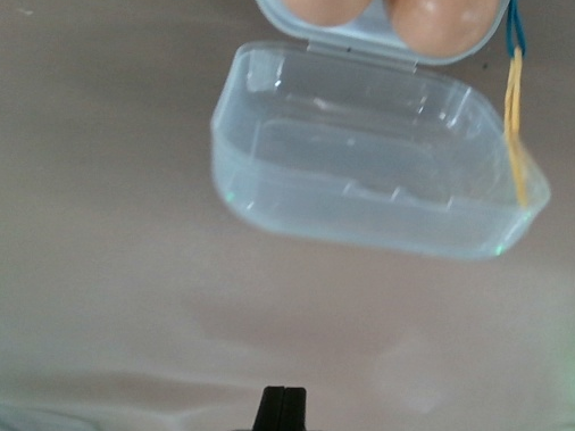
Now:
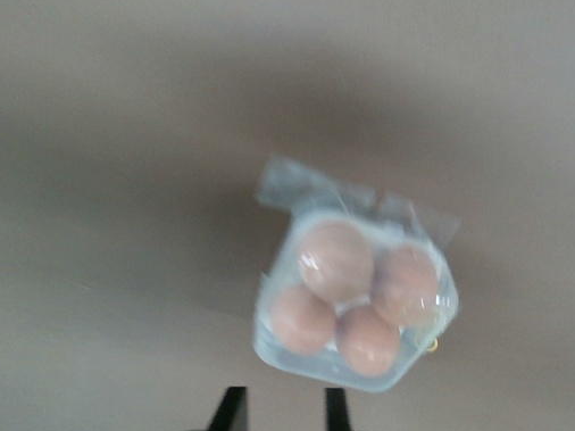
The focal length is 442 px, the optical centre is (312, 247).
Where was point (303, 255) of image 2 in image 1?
out of view
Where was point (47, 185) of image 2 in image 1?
out of view
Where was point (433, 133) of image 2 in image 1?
out of view
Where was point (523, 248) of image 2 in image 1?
out of view
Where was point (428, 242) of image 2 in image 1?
out of view
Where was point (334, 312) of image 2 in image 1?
out of view
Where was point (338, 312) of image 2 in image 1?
out of view
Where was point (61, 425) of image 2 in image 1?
[81, 238]
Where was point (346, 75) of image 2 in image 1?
out of view
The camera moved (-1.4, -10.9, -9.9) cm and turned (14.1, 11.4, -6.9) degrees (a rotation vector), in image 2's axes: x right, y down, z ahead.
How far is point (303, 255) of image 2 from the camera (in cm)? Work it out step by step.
Same point in image 1: out of view, so can't triangulate
Estimated depth ≈ 25.3 cm
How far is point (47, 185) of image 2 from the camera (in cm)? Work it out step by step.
Same point in image 1: out of view, so can't triangulate
Estimated depth ≈ 25.2 cm
